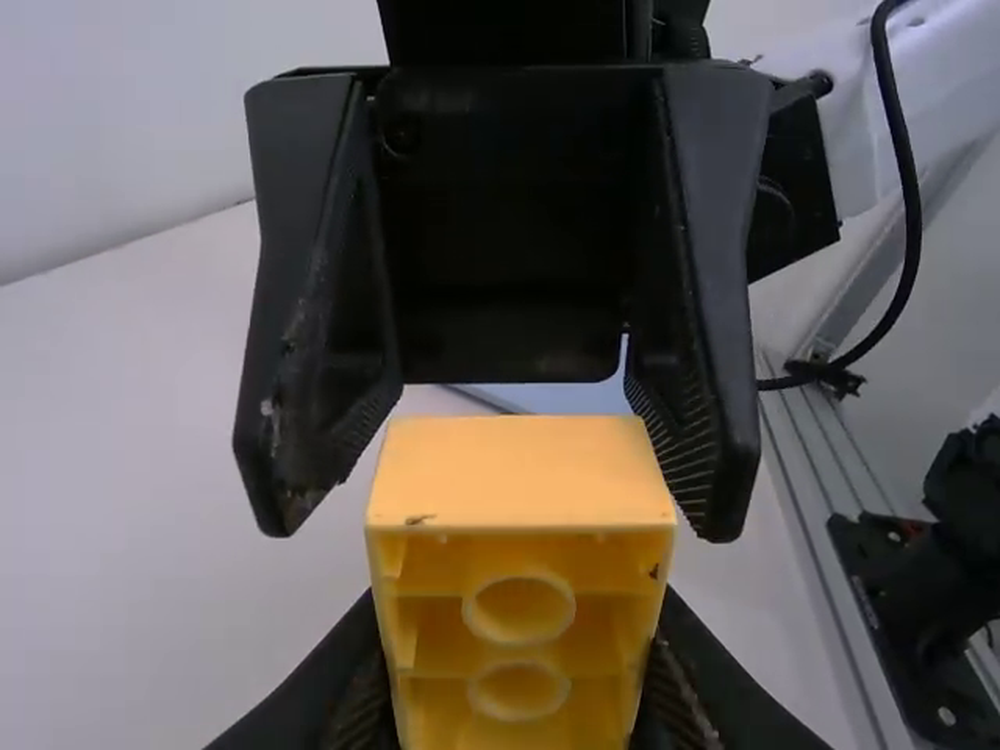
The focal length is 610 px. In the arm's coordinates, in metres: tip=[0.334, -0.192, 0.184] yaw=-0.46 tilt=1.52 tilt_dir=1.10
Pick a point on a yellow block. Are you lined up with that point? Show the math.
Yellow block: pixel (524, 471)
Where the gripper would land if lowered vertically: (516, 602)
Error right in the picture ≈ -0.009 m
Error up in the picture ≈ -0.009 m, after correcting for the viewing angle (in raw pixels, the point is above the landing spot)
Picture right, in the arm's axes = (cos(yaw), sin(yaw)) = (cos(-0.46), sin(-0.46)) = (0.896, -0.444)
Picture up, in the arm's axes = (-sin(yaw), cos(yaw)) = (0.444, 0.896)
Move = error right * picture right + error up * picture up = -0.009 * (0.896, -0.444) + (-0.009) * (0.444, 0.896) = (-0.012, -0.004) m
Target = tip + move = (0.334, -0.192) + (-0.012, -0.004) = (0.322, -0.196) m
Length of the move = sqrt((-0.012)^2 + (-0.004)^2) = 0.013 m
Lined up (within 0.02 m)? 0.013 < 0.02, so yes
